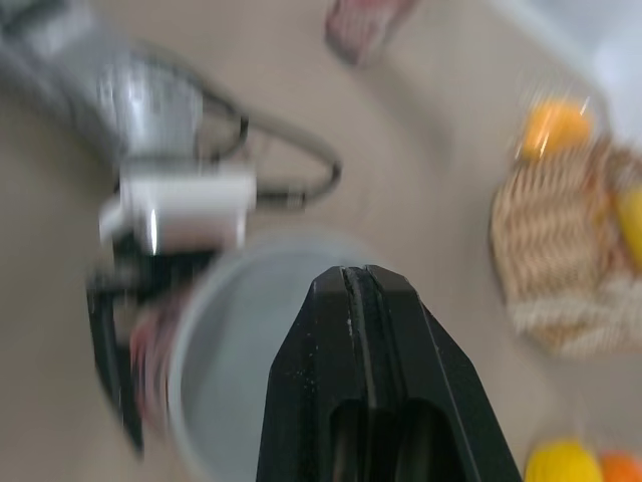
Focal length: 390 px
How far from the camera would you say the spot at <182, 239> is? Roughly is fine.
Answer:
16 cm
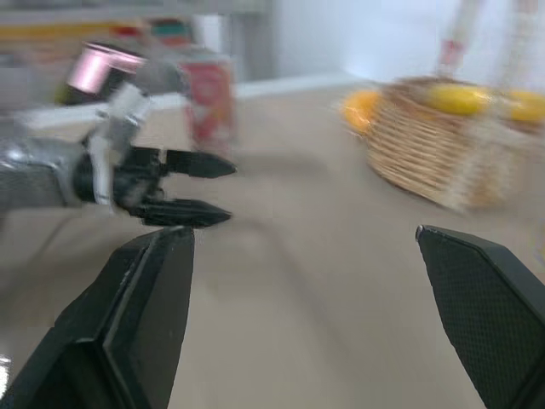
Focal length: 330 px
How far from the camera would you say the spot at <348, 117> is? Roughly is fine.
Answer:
57 cm
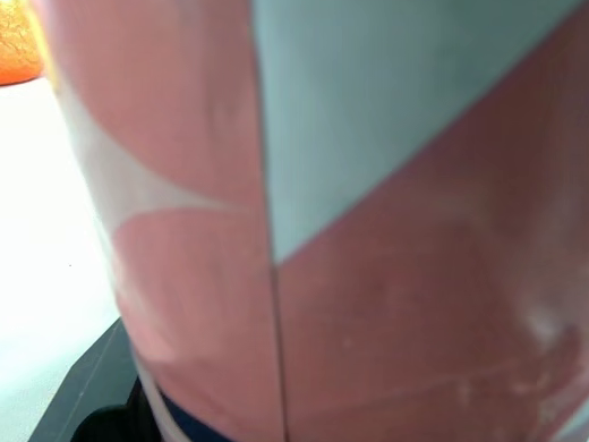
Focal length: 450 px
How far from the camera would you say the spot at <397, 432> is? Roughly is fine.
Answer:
6 cm
